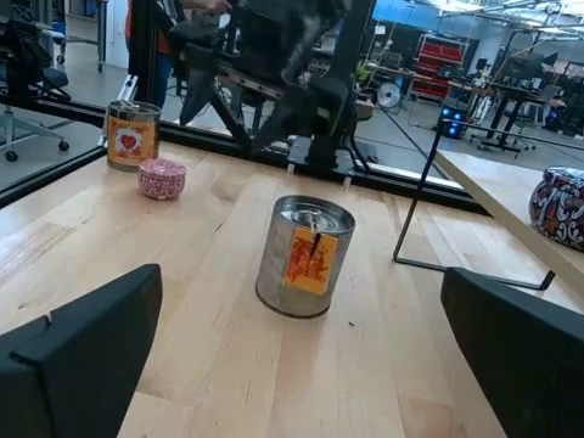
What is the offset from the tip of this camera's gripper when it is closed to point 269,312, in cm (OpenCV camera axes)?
(-2.5, 6.7, 25.3)

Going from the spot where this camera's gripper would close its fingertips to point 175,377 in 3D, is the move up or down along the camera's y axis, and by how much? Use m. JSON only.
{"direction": "down", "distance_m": 0.093}

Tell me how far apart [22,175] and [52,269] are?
8.88 inches

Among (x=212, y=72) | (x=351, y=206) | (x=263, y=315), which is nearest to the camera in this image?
(x=263, y=315)

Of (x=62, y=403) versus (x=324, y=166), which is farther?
(x=324, y=166)

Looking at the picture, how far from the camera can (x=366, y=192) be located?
71.8 centimetres

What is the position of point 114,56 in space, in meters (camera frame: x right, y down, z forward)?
(-1.622, -1.487, 3.512)

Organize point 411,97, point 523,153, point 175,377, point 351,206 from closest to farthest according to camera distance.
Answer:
point 175,377, point 351,206, point 523,153, point 411,97

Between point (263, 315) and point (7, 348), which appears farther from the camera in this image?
point (263, 315)

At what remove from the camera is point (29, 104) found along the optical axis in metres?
0.757

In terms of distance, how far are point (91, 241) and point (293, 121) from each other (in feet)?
0.784

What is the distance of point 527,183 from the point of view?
0.380m

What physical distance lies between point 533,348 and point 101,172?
0.581m

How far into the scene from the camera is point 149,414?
9.53 inches

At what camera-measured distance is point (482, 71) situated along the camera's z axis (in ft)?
11.553

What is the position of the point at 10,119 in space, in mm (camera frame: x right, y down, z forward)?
(-1898, -668, 2534)

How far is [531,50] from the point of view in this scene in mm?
3483

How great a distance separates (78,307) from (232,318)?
0.900 ft

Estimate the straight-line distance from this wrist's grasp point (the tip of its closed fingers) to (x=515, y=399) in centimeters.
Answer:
5.3

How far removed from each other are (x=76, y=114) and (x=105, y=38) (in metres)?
3.313

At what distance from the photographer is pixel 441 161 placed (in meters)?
0.415

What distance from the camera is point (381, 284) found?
45.3cm

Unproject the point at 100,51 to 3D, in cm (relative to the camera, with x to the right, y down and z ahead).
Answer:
(-175.6, -153.2, 350.2)

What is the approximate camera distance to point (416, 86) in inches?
140.45

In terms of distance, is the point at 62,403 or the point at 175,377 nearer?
the point at 62,403

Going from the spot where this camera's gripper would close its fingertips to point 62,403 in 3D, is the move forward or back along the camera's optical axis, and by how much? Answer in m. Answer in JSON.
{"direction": "back", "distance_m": 0.047}

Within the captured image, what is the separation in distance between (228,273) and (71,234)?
170 millimetres
